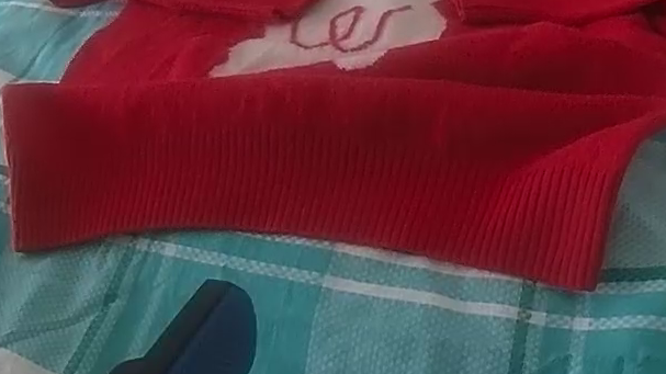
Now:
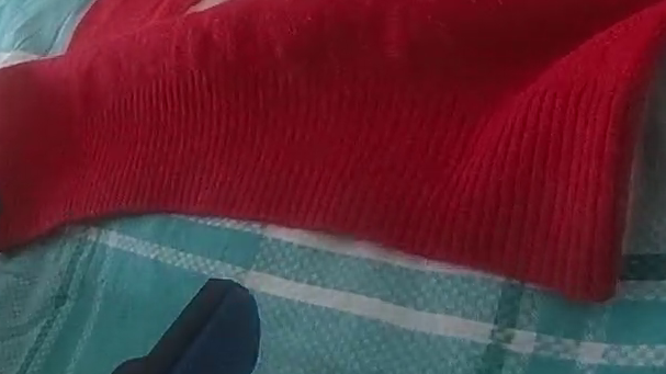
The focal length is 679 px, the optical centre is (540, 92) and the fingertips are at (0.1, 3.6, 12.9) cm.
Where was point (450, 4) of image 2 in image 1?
[481, 107]
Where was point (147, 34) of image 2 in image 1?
[204, 87]
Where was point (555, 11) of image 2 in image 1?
[551, 120]
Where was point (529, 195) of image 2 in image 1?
[542, 232]
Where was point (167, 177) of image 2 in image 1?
[233, 203]
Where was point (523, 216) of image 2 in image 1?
[537, 243]
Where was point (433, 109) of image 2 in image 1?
[466, 174]
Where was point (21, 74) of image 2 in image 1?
[47, 97]
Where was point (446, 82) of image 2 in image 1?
[474, 157]
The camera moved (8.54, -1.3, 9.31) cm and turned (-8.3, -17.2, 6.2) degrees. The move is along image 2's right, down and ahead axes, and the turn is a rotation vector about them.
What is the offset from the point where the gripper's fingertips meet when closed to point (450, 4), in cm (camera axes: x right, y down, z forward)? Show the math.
Same point in image 1: (481, 107)
Lens distortion: small
With the camera's turn undone = (481, 107) rotated by (8.3, 17.2, -6.2) degrees = (684, 2)
Parallax in x = 684 − 450 = 234 px
Pixels from centre = 684 − 540 = 144 px
Depth = (focal length × move right − pixels from centre × move ahead) / parallax = (679 × 8.54 − 144 × 9.31) / 234 = (5798.66 − 1340.64) / 234 = 4458.02 / 234 = 19.1 cm
Right of the camera = (x − centre x) × depth / focal length = (450 − 540) × 19.1 / 679 = -2.5 cm
Down from the camera = (y − centre y) × depth / focal length = (4 − 92) × 19.1 / 679 = -2.5 cm
From the fingertips = (right, down, depth) − fingertips = (-2.5, -2.5, 19.1) − (0.1, 3.6, 12.9) = (-2.6, -6.1, 6.2) cm
Between the fingers? no
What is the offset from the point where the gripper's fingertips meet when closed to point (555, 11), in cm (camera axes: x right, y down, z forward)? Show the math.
Same point in image 1: (551, 120)
Lens distortion: small
With the camera's turn undone = (551, 120) rotated by (8.3, 17.2, -6.2) degrees = (760, 7)
Parallax in x = 760 − 555 = 205 px
Pixels from centre = 760 − 540 = 220 px
Depth = (focal length × move right − pixels from centre × move ahead) / parallax = (679 × 8.54 − 220 × 9.31) / 205 = (5798.66 − 2048.2) / 205 = 3750.46 / 205 = 18.3 cm
Right of the camera = (x − centre x) × depth / focal length = (555 − 540) × 18.3 / 679 = 0.4 cm
Down from the camera = (y − centre y) × depth / focal length = (11 − 92) × 18.3 / 679 = -2.2 cm
From the fingertips = (right, down, depth) − fingertips = (0.4, -2.2, 18.3) − (0.1, 3.6, 12.9) = (0.3, -5.8, 5.4) cm
Between the fingers? no
